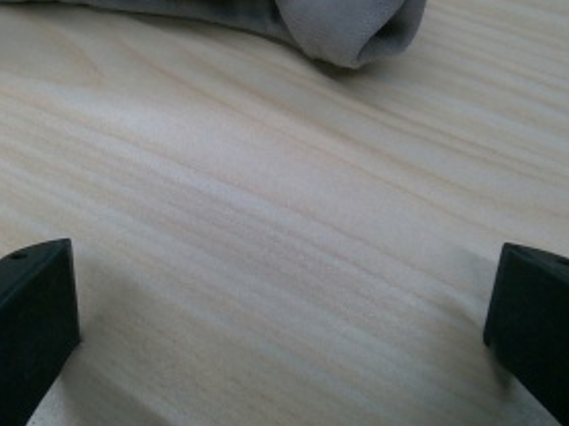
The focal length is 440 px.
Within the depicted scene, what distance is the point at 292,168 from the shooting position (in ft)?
0.40

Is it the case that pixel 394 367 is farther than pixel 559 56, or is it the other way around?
pixel 559 56

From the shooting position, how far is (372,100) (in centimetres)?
13.5

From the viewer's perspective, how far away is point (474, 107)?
138 millimetres

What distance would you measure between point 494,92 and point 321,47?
56 millimetres

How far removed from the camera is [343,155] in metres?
0.12

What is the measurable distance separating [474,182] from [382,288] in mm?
42

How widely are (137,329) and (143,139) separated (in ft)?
0.17

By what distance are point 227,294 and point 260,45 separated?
0.271ft

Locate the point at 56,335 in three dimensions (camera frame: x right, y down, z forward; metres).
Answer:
(-0.039, 0.021, 0.071)

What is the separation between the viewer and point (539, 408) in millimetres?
99

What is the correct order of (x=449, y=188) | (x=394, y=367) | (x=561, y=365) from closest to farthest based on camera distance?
(x=561, y=365) → (x=394, y=367) → (x=449, y=188)

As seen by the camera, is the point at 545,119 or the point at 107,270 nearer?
the point at 107,270

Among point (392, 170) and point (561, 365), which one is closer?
point (561, 365)

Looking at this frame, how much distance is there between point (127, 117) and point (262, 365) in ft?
0.26

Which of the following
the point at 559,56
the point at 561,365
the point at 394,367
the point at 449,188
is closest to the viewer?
the point at 561,365

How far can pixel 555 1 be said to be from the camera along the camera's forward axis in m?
0.17

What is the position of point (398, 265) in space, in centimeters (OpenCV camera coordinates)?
(2.7, 1.3, 11.1)

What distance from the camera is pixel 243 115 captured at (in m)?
0.13

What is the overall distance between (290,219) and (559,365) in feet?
0.20

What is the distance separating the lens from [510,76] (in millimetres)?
145

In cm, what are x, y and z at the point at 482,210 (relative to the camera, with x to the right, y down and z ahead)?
(5.1, 0.0, 12.1)

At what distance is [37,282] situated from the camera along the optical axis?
65 mm
